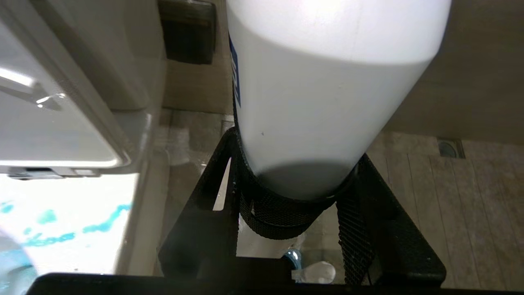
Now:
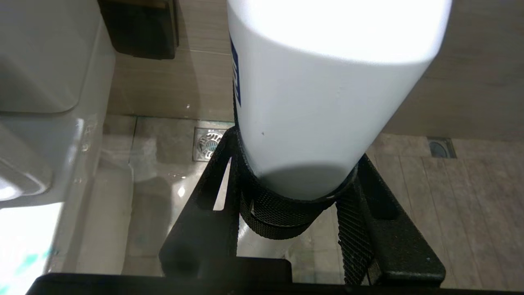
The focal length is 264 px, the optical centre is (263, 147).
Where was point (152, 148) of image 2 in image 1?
[185, 137]
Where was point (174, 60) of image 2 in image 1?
[211, 65]
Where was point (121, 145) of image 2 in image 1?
[159, 133]
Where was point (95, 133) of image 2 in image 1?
[154, 124]
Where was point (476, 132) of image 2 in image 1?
[486, 135]
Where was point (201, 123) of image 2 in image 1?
[228, 117]
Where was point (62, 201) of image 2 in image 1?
[138, 171]
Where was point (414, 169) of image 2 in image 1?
[422, 167]
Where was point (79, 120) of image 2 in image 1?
[148, 115]
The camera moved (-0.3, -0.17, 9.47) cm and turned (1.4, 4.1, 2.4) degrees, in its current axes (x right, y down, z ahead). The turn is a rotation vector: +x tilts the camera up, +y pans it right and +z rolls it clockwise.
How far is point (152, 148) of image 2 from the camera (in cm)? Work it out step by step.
Same point in image 1: (185, 137)
Lens distortion: small
With the camera's turn undone = (185, 137) rotated by (-1.4, -4.1, -2.4) degrees = (164, 147)
Disparity in x = 164 - 152 = 12 px
Pixels from centre = 164 - 263 = -99 px
Depth = (focal length * move right - pixels from centre * move ahead) / disparity = (264 * (-0.3) - (-99) * 9.47) / 12 = (-79.2 - (-937.53)) / 12 = 858.33 / 12 = 71.5 cm
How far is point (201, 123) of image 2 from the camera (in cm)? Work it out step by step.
Same point in image 1: (228, 117)
Lens distortion: small
With the camera's turn undone = (228, 117) rotated by (-1.4, -4.1, -2.4) degrees = (208, 125)
Disparity in x = 208 - 201 = 7 px, too small to triangulate
Depth by eye: about 76.8 cm
